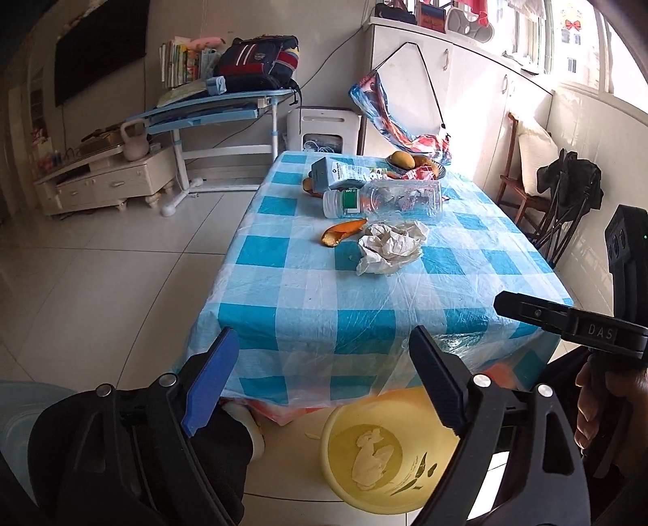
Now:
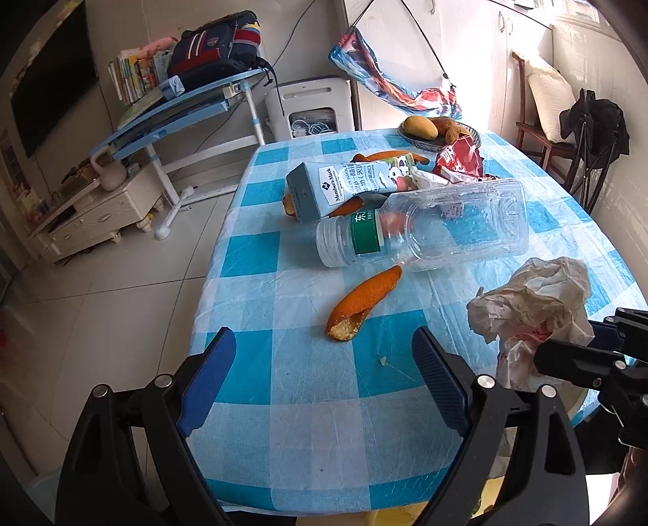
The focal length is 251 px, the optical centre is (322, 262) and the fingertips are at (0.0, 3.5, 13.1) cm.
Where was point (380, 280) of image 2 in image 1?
[354, 222]
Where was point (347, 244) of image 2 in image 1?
[339, 203]
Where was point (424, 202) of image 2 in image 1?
[387, 194]
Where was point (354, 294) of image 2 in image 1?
[339, 225]
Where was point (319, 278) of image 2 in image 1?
[320, 221]
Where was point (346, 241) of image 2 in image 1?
[339, 201]
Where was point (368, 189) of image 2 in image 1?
[356, 178]
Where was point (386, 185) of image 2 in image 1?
[366, 180]
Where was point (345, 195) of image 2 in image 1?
[343, 178]
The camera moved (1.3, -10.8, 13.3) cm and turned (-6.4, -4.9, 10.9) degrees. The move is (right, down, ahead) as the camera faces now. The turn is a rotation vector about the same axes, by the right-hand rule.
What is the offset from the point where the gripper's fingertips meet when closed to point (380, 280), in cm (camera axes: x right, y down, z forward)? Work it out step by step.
In image 1: (354, 222)
Lens distortion: small
With the camera's turn undone = (354, 222) rotated by (6.4, 4.9, -10.9) degrees = (366, 184)
Shift in y = 184 - 280 = -96 px
Pixels from centre = 184 - 262 = -78 px
Depth = (focal length * move down - pixels from centre * move ahead) / shift = (251 * (-10.8) - (-78) * 13.3) / (-96) = (-2710.8 - (-1037.4)) / (-96) = -1673.4 / (-96) = 17.4 cm
Right of the camera = (x - centre x) * depth / focal length = (380 - 322) * 17.4 / 251 = 4.0 cm
Down from the camera = (y - centre y) * depth / focal length = (280 - 262) * 17.4 / 251 = 1.2 cm
Offset = (right, down, depth) - fingertips = (4.0, 1.2, 17.4) - (0.0, 3.5, 13.1) = (4.0, -2.3, 4.3) cm
Between the fingers? no
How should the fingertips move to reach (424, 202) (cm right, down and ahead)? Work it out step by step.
In image 1: (387, 194)
Lens distortion: too large to triangulate
Depth ≈ 14.8 cm
Right of the camera ≈ 6.5 cm
Down from the camera ≈ -3.9 cm
Offset = (right, down, depth) - fingertips = (6.5, -3.9, 14.8) - (0.0, 3.5, 13.1) = (6.5, -7.4, 1.7) cm
Between the fingers? no
